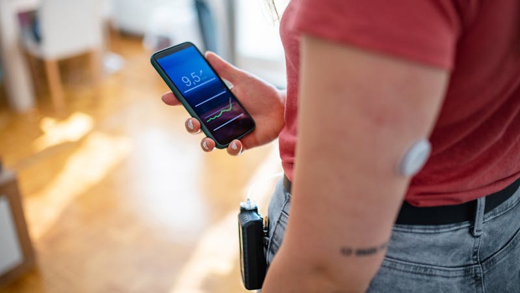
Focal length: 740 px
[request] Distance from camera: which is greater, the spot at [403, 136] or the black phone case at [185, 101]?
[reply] the black phone case at [185, 101]
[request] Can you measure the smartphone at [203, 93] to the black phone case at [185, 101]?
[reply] 3.1 cm
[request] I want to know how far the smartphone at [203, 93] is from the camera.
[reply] 100.2 cm
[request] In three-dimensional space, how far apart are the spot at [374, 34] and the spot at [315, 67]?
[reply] 5.6 cm
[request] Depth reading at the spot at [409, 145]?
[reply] 63.8 cm
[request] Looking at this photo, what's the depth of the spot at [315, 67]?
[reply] 62.8 cm
